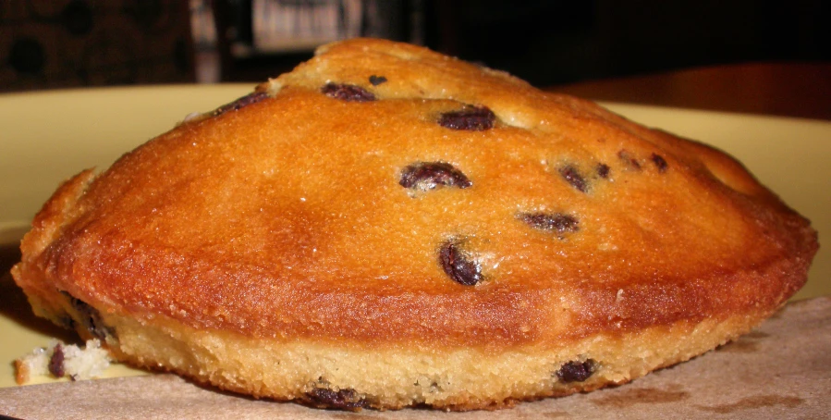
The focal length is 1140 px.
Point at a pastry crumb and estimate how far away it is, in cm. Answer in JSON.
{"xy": [67, 362], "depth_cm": 15.6}
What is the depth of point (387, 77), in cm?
17.4
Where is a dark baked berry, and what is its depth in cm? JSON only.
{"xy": [433, 176], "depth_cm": 15.6}
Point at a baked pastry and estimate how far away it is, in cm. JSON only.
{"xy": [412, 239], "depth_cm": 15.1}
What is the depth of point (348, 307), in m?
0.14
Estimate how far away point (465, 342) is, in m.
0.14
